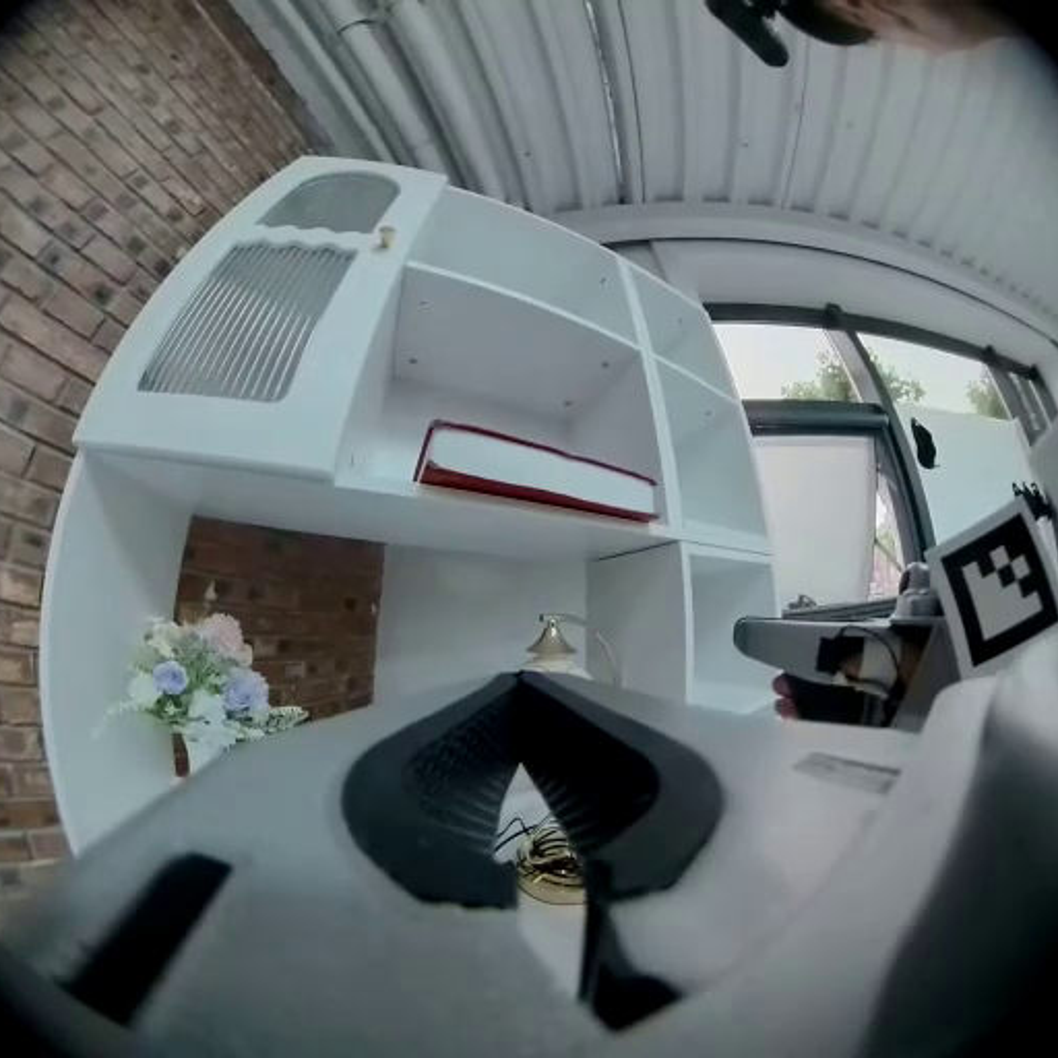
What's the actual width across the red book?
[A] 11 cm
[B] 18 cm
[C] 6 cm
C
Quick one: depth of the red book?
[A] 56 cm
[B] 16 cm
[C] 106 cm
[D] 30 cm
D
